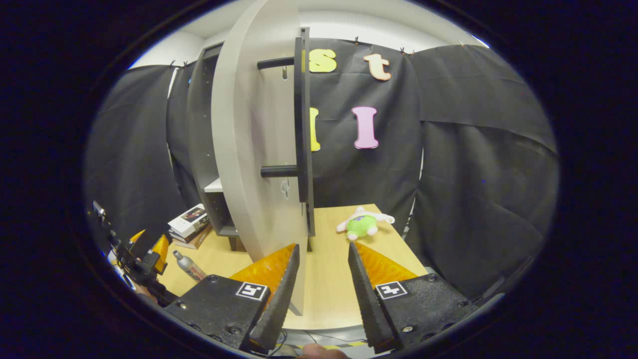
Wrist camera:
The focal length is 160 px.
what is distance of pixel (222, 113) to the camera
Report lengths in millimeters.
78 millimeters.
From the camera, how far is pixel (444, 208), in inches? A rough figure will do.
30 inches from the camera.
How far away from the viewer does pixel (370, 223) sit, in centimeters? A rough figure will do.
I'd estimate 60 centimeters.
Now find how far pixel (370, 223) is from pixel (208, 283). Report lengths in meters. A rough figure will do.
About 0.61 meters, straight-line.
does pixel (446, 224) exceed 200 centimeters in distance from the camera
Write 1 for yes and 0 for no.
0
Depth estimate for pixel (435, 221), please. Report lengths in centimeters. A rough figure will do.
It's about 83 centimeters away.
